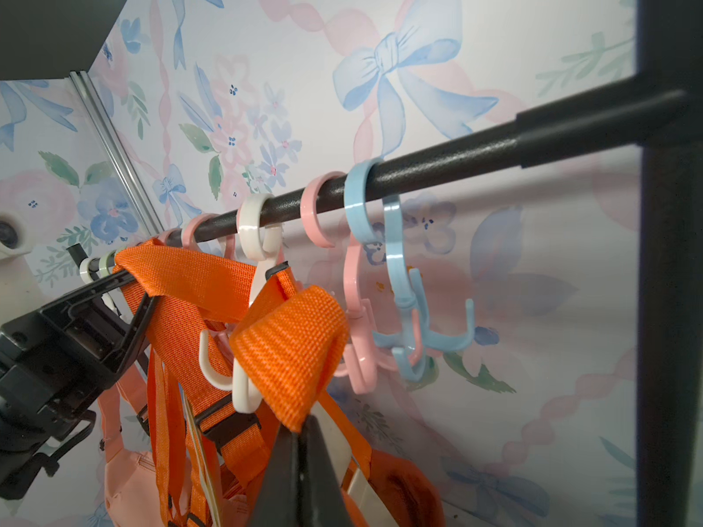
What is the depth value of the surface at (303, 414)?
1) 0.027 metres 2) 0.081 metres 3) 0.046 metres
2) 0.081 metres

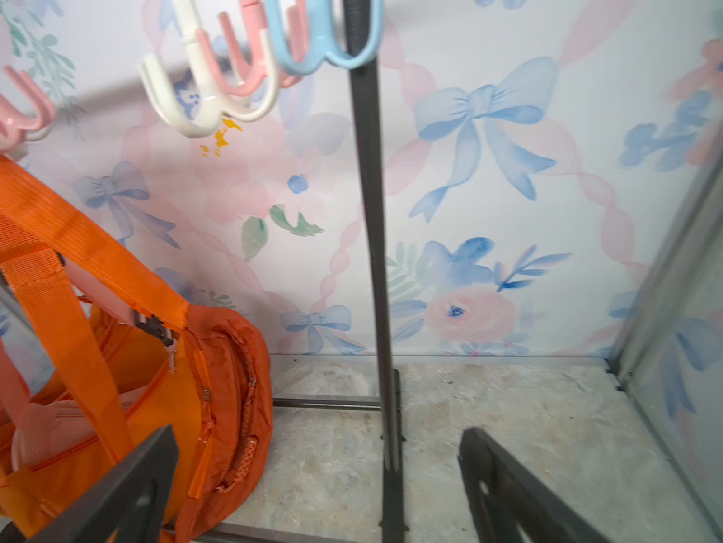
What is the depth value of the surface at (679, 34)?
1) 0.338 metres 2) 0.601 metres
1) 0.338 metres

